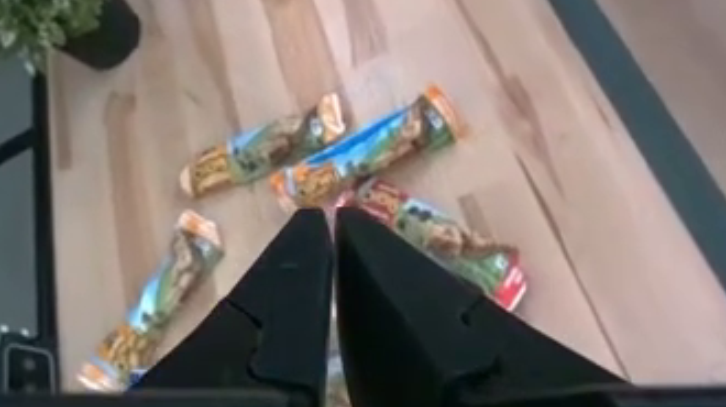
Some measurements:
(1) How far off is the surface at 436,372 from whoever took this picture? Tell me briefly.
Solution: The surface at 436,372 sits 6.6cm from the camera.
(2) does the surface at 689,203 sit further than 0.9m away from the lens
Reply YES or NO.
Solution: NO.
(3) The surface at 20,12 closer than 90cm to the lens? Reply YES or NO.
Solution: YES.
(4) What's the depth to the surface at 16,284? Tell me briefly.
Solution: The z-distance from the camera to the surface at 16,284 is 170.7cm.
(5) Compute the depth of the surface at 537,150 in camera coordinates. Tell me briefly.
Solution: From the viewpoint of this photo, the surface at 537,150 is 45.2cm away.
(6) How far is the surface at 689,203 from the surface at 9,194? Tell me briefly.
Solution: Between the surface at 689,203 and the surface at 9,194, the distance is 181.9cm.
